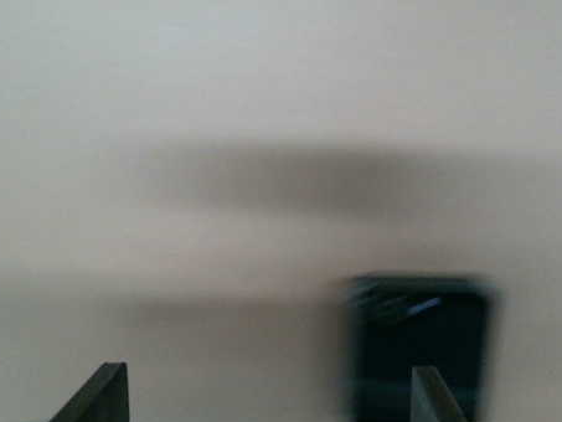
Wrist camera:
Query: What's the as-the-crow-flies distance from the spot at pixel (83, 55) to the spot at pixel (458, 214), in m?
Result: 0.192 m.
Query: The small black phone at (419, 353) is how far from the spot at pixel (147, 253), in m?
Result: 0.143 m.
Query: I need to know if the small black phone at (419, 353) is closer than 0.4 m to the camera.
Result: Yes.
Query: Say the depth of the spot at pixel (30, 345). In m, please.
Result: 0.258 m.
